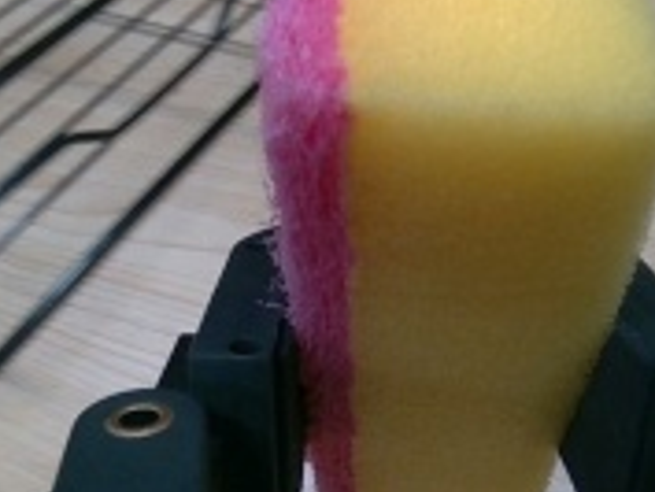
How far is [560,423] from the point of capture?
0.276ft

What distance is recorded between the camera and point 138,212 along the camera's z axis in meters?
0.267

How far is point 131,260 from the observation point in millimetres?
254

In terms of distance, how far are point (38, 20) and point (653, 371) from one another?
35.2 cm

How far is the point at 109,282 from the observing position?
0.817 feet

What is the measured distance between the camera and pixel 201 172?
28.0 cm

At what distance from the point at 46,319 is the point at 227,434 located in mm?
181

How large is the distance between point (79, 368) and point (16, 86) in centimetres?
15.3

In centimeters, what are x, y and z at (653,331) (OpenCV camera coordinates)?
(3.1, 0.8, 7.6)

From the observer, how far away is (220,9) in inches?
13.98

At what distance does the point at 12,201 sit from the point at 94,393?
0.307 feet

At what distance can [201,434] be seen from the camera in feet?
0.227

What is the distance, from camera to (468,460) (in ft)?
0.284

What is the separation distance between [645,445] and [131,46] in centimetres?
31.0

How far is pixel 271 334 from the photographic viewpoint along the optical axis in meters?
0.079

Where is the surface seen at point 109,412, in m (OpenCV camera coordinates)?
(-0.019, 0.015, 0.072)

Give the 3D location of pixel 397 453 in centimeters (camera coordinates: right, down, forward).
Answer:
(0.8, 2.2, 8.5)
